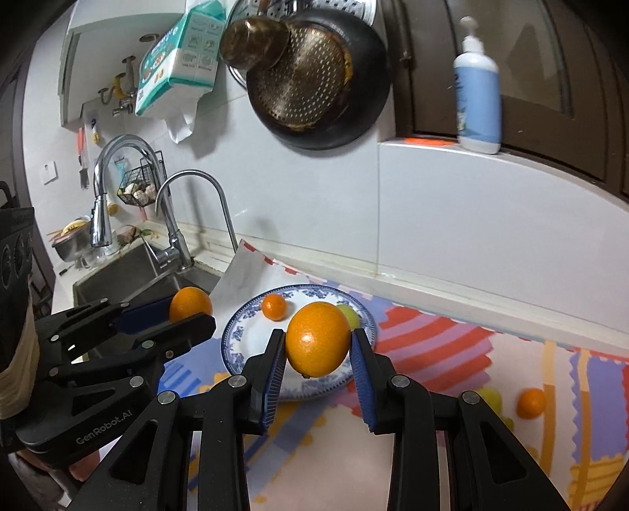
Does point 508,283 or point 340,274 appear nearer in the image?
point 508,283

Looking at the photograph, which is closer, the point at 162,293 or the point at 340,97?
the point at 340,97

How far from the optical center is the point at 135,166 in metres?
0.71

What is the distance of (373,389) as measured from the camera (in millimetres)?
74

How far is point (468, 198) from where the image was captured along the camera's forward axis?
0.817ft

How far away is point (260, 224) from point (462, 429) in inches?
18.98

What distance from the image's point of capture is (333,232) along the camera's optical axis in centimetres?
39.3

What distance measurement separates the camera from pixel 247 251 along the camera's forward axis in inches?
16.31

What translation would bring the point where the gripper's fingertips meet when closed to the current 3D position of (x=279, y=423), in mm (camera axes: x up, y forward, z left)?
(-134, 100, 44)

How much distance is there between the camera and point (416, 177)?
27.5 centimetres

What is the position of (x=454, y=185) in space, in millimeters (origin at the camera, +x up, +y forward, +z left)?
(104, 252, -167)

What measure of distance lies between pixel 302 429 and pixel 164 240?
812mm

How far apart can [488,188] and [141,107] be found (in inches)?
24.96

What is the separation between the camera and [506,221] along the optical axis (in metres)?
0.23

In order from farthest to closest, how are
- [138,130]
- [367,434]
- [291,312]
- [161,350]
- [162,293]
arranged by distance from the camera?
1. [138,130]
2. [162,293]
3. [291,312]
4. [367,434]
5. [161,350]

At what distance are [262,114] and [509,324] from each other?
0.48 meters

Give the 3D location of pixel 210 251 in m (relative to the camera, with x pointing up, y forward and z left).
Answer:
(0.052, 0.613, 0.292)

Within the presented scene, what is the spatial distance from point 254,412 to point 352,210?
32.4 cm

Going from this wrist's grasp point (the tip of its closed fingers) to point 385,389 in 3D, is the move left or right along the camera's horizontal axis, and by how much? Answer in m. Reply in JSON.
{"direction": "right", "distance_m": 0.022}

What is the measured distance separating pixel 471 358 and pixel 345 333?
0.878 ft

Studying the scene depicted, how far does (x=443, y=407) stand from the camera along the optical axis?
2.50 inches

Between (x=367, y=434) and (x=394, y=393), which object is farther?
(x=367, y=434)

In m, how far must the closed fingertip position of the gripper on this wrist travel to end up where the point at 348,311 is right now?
0.19

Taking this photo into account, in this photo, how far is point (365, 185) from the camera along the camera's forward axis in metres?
0.32

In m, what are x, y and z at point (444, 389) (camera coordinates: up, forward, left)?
(-0.145, 0.239, -0.154)

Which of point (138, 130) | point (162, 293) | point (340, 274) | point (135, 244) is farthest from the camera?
point (135, 244)

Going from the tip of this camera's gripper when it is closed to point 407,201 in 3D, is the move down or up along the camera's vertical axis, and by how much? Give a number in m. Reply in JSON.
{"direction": "up", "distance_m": 0.128}
